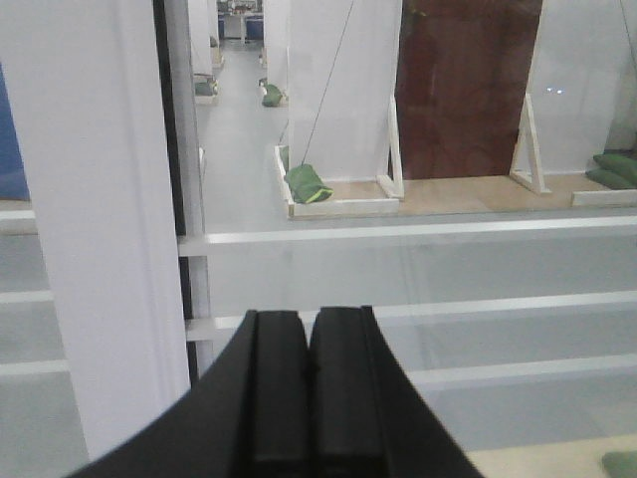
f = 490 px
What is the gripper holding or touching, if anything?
Nothing that can be seen
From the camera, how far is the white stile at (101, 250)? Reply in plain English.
About 302 mm from the camera.
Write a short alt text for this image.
Gripper's view of pale steps leading up to upright panels and green bag-like objects.
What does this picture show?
A dark gripper points toward wide, pale grey steps with white edges, with upright white panels, a dark reddish-brown panel and green bag-like objects on the level above.
